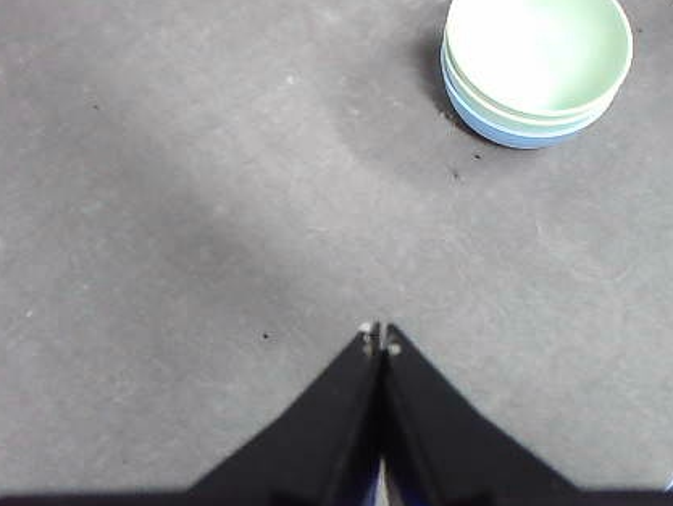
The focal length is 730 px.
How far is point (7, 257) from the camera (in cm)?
54.0
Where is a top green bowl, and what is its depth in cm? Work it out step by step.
Position in the image: (538, 34)
Endpoints: (447, 19), (629, 56)
Span in the image = √((629 − 447)² + (56 − 19)²) = 186 px
Real span ≈ 14.0 cm
Distance from the camera = focal length × real span ÷ span in the image = 730 × 14.0 ÷ 186 = 54.9 cm
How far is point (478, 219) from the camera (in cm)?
56.4
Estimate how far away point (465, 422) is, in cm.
9.4
